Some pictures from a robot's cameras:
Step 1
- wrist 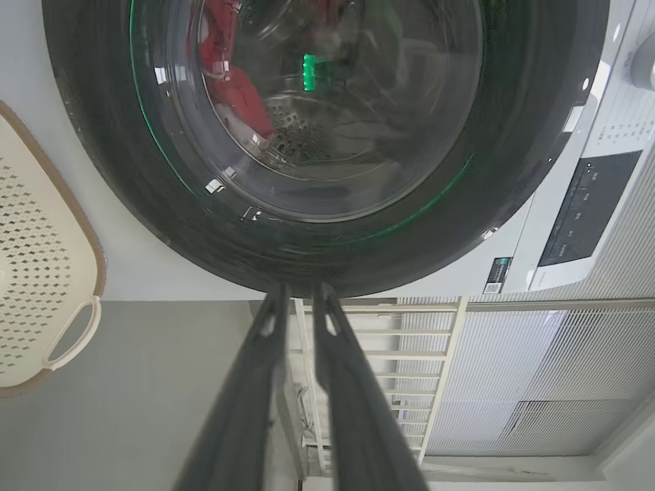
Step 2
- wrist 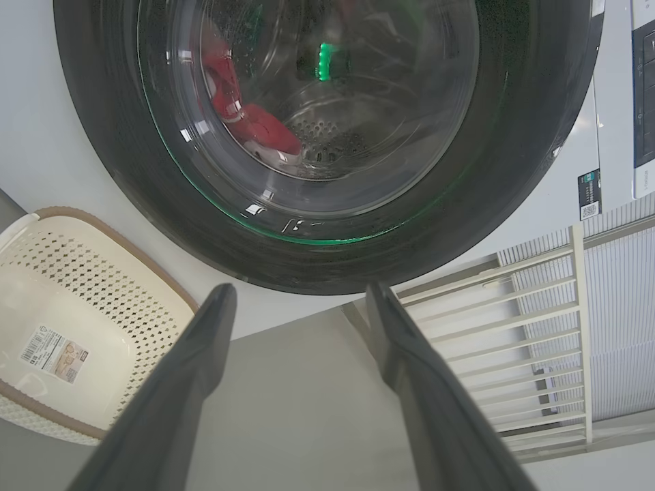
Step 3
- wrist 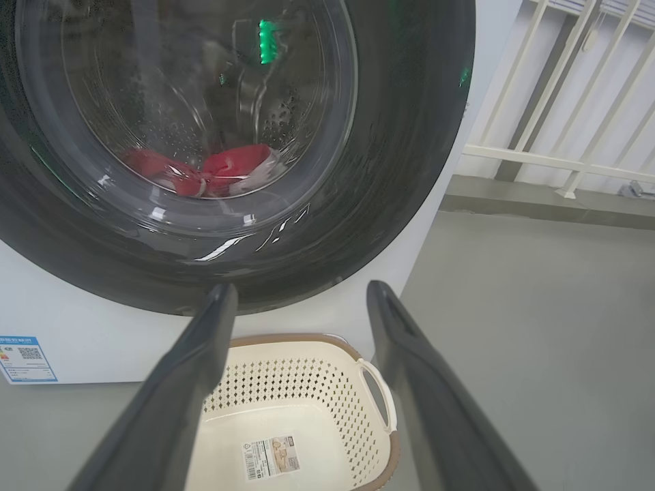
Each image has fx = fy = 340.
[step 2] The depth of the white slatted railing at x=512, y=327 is 62.1 inches.
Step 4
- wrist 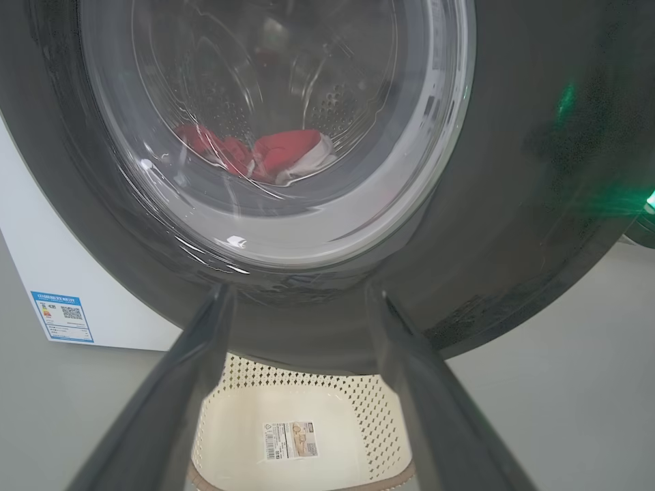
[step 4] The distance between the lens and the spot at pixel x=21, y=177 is 12.5 inches.
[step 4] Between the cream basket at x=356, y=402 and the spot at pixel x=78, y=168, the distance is 19.5 inches.
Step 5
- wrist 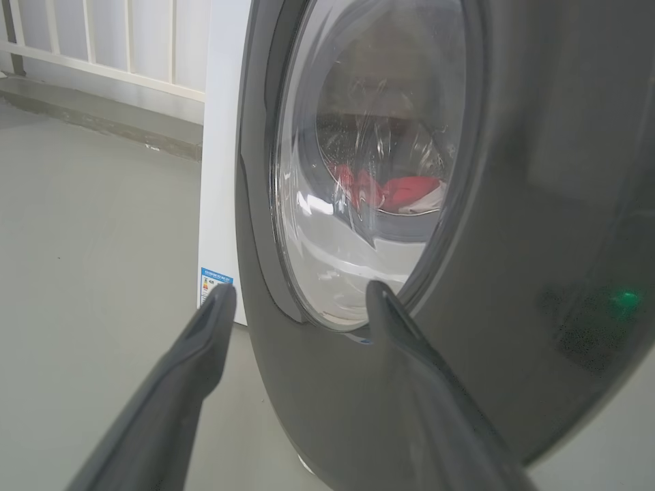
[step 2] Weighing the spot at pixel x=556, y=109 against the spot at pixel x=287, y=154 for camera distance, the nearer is the spot at pixel x=556, y=109.
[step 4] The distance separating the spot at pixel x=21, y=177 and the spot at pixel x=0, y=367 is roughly 13.4 inches.
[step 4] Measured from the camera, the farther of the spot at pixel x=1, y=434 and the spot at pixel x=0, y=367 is the spot at pixel x=0, y=367.
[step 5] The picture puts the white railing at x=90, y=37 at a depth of 37.7 inches.
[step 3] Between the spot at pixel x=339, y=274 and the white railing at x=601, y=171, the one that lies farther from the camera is the white railing at x=601, y=171.
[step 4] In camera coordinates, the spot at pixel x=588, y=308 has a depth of 37.3 inches.
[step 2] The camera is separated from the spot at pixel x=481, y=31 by 12.2 inches.
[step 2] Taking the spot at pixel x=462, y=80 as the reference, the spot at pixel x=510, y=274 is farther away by 41.6 inches.
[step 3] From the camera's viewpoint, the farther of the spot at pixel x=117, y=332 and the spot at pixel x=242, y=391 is the spot at pixel x=242, y=391.
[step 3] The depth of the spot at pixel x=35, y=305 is 14.9 inches.
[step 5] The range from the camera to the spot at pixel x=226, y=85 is 16.6 inches.
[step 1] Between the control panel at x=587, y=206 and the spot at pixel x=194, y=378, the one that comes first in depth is the control panel at x=587, y=206.
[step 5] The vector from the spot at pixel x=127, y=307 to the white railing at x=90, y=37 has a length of 36.4 inches.
